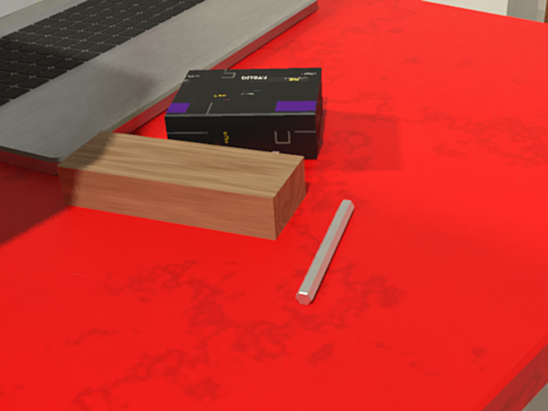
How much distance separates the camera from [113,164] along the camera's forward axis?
39.3cm

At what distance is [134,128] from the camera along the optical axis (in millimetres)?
480

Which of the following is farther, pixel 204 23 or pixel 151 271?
pixel 204 23

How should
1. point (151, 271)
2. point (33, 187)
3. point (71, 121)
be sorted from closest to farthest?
point (151, 271), point (33, 187), point (71, 121)

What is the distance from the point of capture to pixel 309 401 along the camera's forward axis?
275 millimetres

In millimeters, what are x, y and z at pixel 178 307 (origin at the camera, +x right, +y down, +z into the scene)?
(-41, 44, 326)

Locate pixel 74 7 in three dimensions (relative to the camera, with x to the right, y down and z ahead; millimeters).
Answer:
(-184, -183, 692)

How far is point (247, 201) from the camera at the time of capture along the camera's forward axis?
0.36 meters

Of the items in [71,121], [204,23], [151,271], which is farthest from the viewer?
[204,23]

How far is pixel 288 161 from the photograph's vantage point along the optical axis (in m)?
0.39

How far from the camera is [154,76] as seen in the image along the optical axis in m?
0.53

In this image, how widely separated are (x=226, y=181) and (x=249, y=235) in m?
0.03

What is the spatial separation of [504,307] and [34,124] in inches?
12.10

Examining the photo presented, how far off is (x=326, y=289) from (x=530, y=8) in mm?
1125

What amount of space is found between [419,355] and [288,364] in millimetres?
50

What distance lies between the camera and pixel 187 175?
0.38 meters

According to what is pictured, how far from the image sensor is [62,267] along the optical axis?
0.36 meters

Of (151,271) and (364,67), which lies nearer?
(151,271)

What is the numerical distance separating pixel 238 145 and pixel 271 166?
59mm

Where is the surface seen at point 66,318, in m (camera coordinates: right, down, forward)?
(-0.090, 0.049, 0.324)

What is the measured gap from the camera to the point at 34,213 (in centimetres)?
40.2

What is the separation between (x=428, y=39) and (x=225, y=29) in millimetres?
162
